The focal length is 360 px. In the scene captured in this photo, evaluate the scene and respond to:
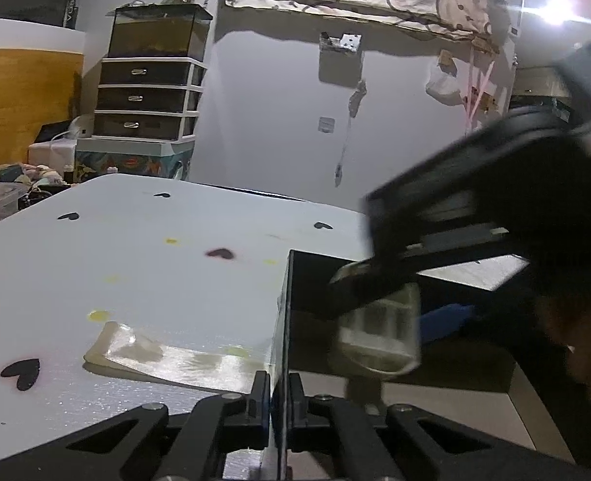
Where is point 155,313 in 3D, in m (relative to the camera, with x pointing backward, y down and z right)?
(-0.257, 0.053, -0.106)

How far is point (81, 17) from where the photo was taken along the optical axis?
1.10 metres

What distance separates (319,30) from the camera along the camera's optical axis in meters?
1.14

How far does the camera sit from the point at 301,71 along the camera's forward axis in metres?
1.20

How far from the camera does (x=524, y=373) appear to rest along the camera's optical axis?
0.23 m

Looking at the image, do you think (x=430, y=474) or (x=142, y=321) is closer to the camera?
(x=430, y=474)

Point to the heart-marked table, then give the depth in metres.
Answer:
(86,282), 0.276 metres

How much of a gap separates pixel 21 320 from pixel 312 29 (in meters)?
1.26

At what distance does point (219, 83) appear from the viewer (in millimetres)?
1232

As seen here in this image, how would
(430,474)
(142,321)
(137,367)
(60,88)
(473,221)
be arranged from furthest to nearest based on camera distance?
(60,88), (142,321), (137,367), (473,221), (430,474)

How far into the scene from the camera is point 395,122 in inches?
49.04

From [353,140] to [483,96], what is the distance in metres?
0.54

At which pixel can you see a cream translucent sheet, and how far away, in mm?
(173, 359), 211 mm

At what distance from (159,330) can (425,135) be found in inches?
49.30

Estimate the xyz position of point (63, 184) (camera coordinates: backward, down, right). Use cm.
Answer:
(-92.4, -19.4, -69.0)

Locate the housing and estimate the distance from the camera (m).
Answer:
(382, 340), 0.183 m

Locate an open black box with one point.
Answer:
(285, 301)

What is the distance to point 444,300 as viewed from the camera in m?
0.25

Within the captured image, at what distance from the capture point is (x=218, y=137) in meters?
1.30

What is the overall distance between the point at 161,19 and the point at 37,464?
4.246 ft

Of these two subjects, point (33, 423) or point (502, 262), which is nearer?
point (33, 423)
